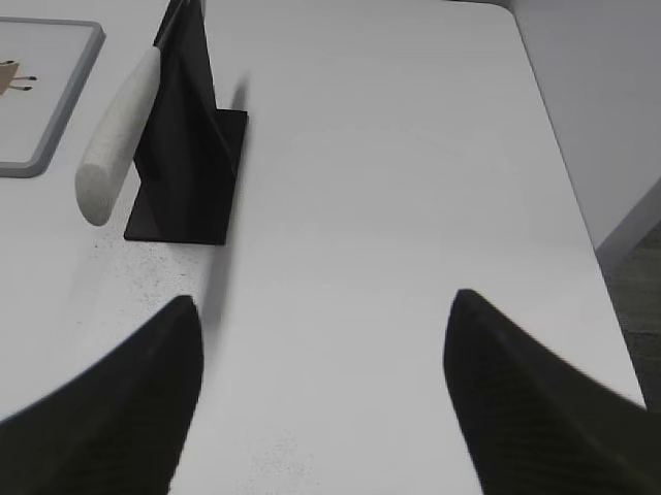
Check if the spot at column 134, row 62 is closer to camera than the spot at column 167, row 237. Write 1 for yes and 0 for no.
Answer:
0
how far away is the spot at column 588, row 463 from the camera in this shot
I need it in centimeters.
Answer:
about 6.3 centimeters
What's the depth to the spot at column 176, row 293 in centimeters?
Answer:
about 37.5 centimeters
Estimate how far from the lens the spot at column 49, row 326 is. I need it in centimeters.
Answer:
about 35.5 centimeters
